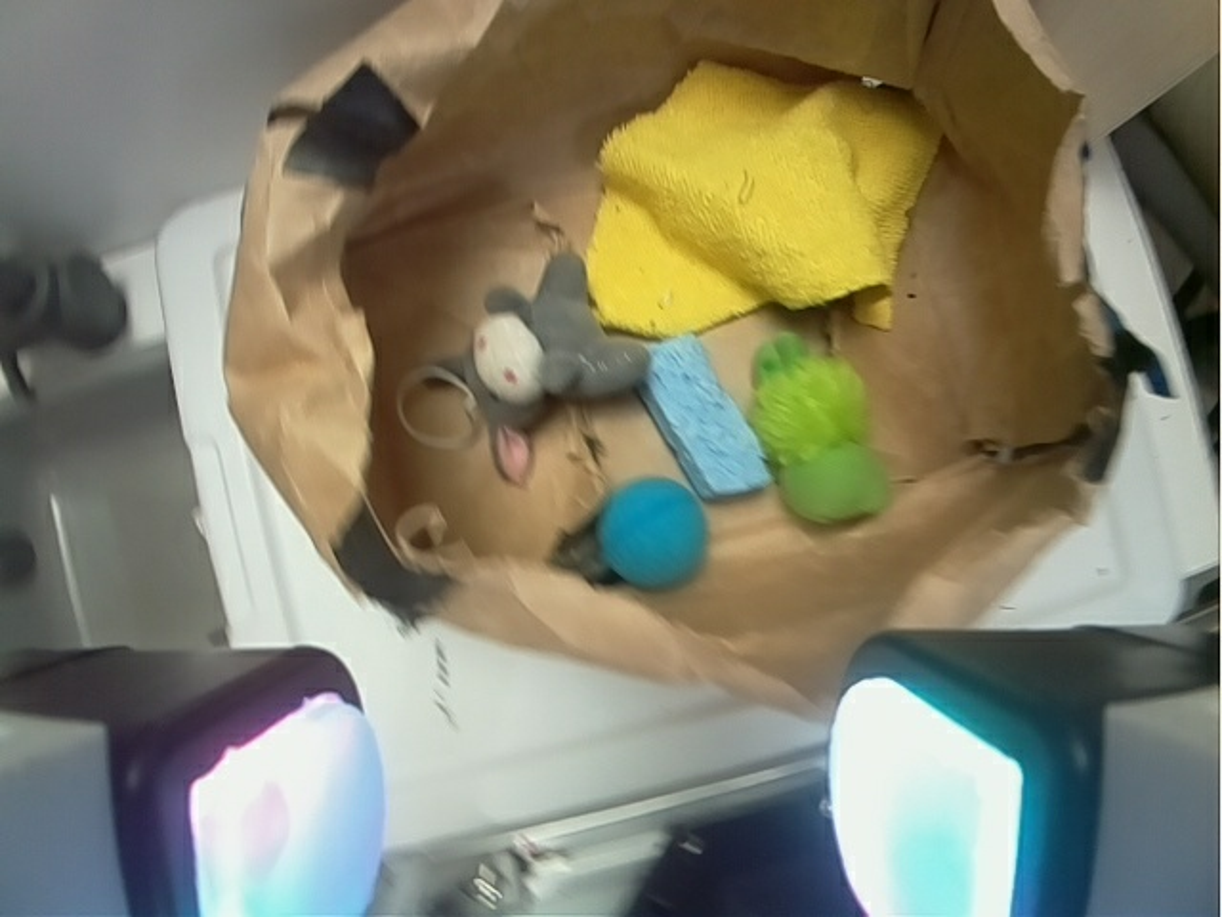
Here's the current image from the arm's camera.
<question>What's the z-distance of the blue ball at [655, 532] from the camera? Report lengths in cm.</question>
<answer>~22.6 cm.</answer>
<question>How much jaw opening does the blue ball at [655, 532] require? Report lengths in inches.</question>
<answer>~1.6 in.</answer>
